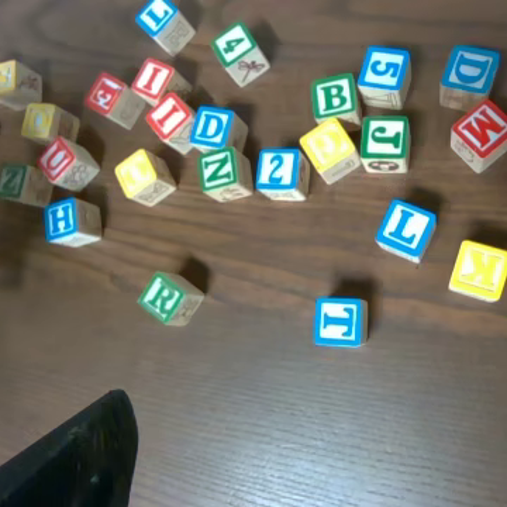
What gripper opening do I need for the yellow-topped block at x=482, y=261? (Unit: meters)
roughly 0.031 meters
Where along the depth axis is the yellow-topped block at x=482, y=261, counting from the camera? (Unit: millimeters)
roughly 275 millimeters
